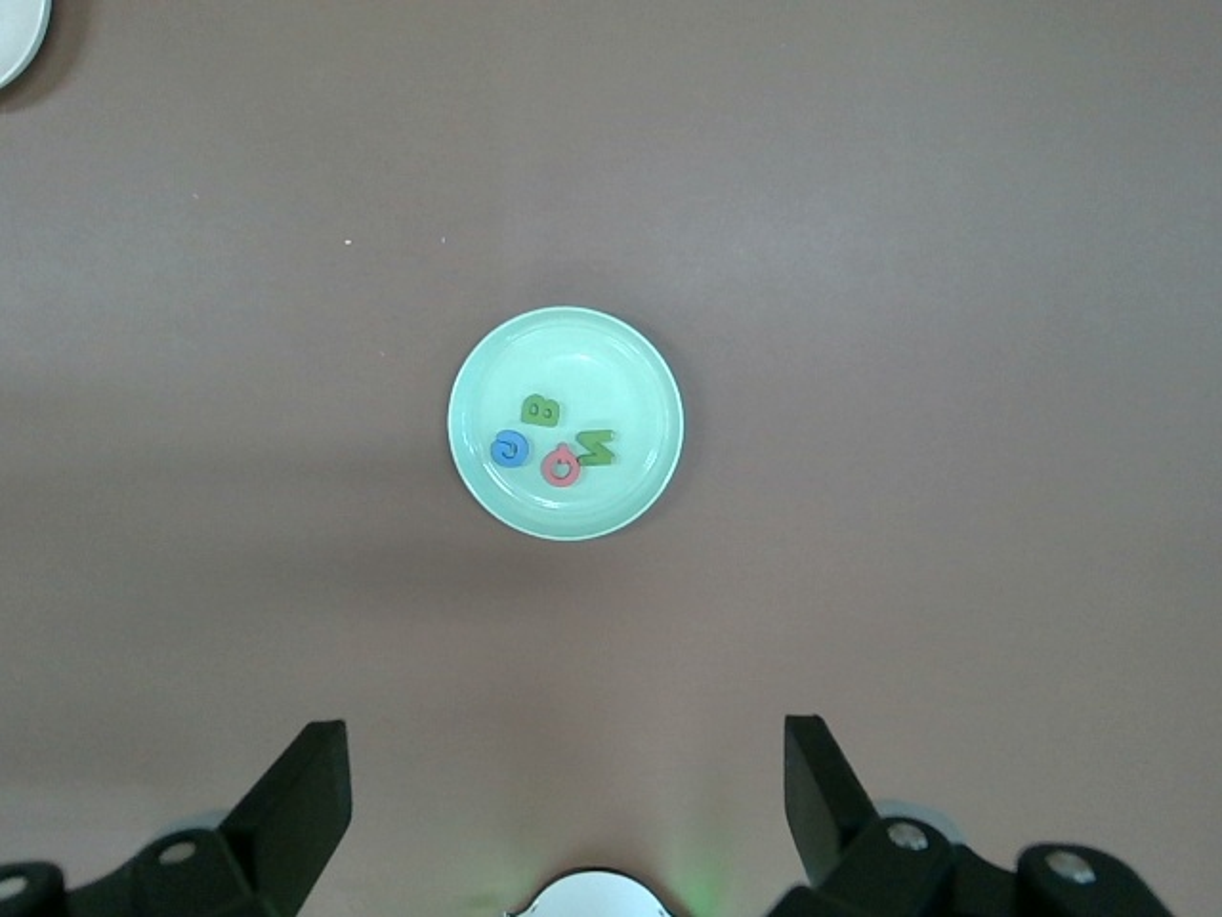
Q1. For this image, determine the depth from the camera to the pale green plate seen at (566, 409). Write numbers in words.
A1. sixty-four centimetres

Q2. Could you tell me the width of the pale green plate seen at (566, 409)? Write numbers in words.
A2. twenty centimetres

